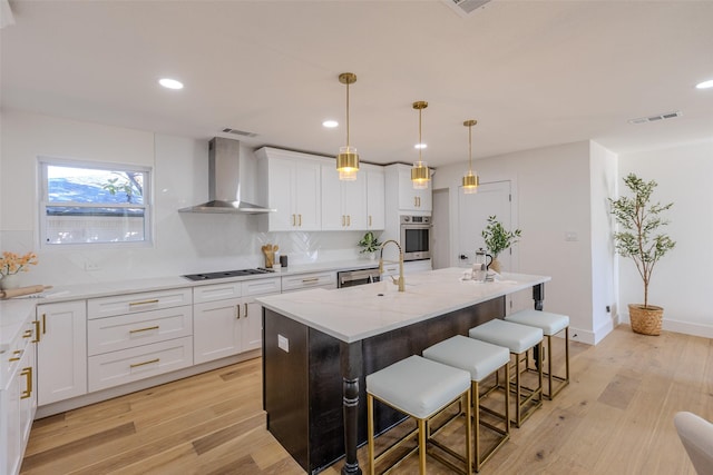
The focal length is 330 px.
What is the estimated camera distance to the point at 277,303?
7.10 feet

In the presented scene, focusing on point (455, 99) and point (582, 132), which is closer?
point (455, 99)

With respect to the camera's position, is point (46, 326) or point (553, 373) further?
point (553, 373)

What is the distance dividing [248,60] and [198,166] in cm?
211

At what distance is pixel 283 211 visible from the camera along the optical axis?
4.10m

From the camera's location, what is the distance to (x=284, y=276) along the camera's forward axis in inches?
148

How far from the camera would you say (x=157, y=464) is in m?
2.01

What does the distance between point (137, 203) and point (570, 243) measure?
16.7 ft

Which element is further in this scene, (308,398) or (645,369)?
(645,369)

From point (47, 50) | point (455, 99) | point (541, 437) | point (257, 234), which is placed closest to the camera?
point (47, 50)

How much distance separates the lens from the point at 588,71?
7.21 ft

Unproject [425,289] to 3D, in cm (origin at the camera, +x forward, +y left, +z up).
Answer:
(257, -54, -41)

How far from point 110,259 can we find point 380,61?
314 centimetres

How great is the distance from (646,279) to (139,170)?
21.0ft

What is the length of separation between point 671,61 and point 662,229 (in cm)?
337

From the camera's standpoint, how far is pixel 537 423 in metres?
2.35

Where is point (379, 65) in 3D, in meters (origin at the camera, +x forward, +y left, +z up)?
(2.07, -0.15, 1.10)

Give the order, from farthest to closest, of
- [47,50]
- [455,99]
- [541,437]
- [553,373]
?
[553,373] > [455,99] > [541,437] > [47,50]

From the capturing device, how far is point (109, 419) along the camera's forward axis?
2.51 m

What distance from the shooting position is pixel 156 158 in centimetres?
348

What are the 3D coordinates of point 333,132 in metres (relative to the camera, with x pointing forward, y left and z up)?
(3.53, 0.25, 1.14)

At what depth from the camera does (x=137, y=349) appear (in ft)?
9.48

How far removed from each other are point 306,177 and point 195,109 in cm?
171
